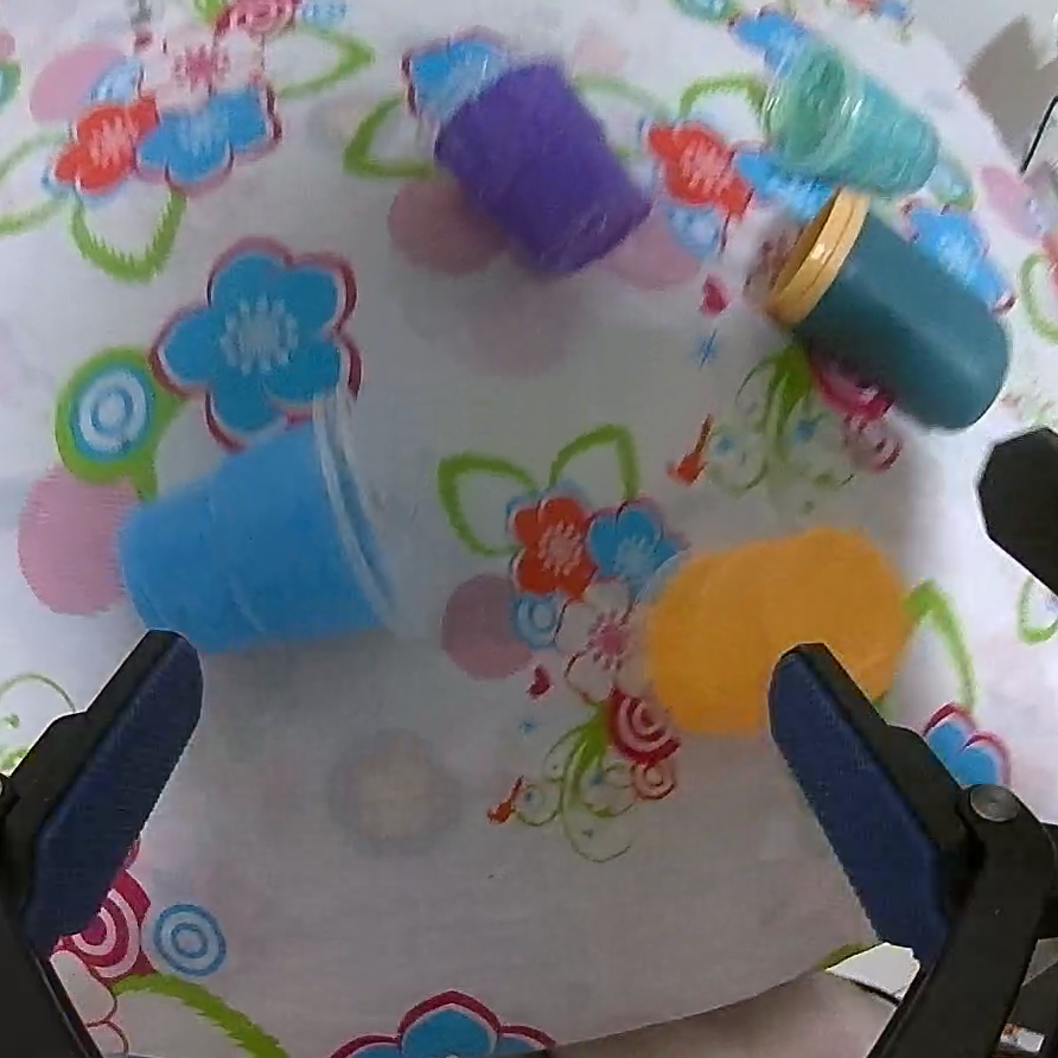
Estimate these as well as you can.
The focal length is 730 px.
Input: If a pointer moved straight across the picture from left to right, would it pass the blue cup near column 266, row 552 before the purple cup near column 529, row 155?
1. no
2. yes
Output: 2. yes
Input: If the image is read out row by row starting from the top, is the purple cup near column 529, row 155 reached after the blue cup near column 266, row 552?
1. no
2. yes
Output: 1. no
Input: After a horizontal flip of the image, would the purple cup near column 529, row 155 sit on the left side of the blue cup near column 266, row 552?
1. no
2. yes
Output: 2. yes
Input: If a horizontal line swept up the image from its bottom edge, which would it touch first, the blue cup near column 266, row 552 or the purple cup near column 529, row 155?
1. the blue cup
2. the purple cup
Output: 1. the blue cup
